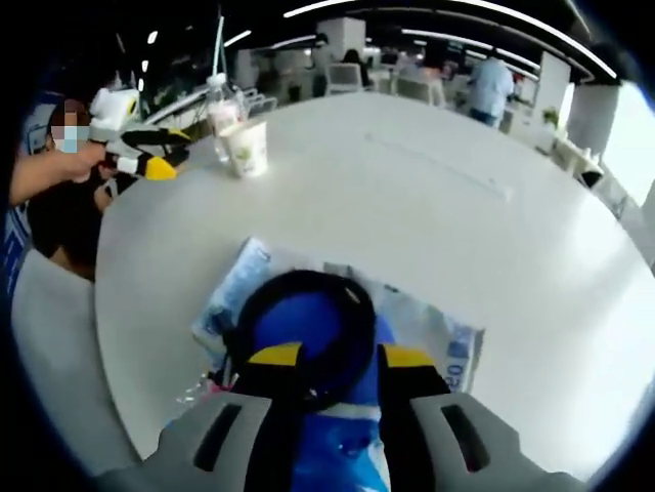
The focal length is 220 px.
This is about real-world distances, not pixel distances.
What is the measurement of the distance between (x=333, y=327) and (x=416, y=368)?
74mm

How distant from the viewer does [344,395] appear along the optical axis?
111 mm

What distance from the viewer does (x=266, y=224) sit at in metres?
0.235

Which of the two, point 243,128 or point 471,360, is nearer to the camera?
point 471,360

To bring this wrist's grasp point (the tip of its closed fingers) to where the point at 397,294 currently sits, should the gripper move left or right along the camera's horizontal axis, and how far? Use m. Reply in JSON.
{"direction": "right", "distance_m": 0.035}

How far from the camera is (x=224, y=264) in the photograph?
0.199 m

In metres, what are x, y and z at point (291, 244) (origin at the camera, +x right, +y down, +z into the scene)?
(-0.046, -0.005, 0.214)

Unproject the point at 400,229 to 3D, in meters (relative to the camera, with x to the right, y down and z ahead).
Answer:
(0.068, -0.021, 0.226)

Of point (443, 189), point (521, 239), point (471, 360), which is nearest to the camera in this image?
point (471, 360)

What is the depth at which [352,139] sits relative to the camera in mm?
392

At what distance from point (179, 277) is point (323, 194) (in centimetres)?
20.0

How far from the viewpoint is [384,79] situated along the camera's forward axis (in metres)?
2.553

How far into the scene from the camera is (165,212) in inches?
10.58

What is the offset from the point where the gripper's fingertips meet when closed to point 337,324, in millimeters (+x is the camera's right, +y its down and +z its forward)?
(-12, -3, 17)

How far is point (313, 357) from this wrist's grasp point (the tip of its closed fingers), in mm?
31

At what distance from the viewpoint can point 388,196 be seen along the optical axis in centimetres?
26.4

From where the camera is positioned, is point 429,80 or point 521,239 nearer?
point 521,239

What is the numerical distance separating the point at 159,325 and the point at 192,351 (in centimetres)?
5.6

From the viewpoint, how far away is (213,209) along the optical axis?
0.261 meters

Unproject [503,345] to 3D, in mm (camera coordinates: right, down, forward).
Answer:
(143, 84, 133)

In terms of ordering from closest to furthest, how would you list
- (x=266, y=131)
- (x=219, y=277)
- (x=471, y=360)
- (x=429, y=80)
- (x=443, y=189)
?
(x=471, y=360) → (x=219, y=277) → (x=443, y=189) → (x=266, y=131) → (x=429, y=80)

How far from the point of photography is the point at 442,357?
5.01 inches

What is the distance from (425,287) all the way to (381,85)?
3.629 metres

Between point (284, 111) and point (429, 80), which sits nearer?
point (284, 111)

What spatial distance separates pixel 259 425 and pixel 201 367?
12.9cm

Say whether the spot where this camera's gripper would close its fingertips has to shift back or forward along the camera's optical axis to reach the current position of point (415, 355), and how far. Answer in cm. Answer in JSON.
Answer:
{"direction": "back", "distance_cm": 3.9}

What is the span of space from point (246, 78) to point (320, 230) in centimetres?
459.7
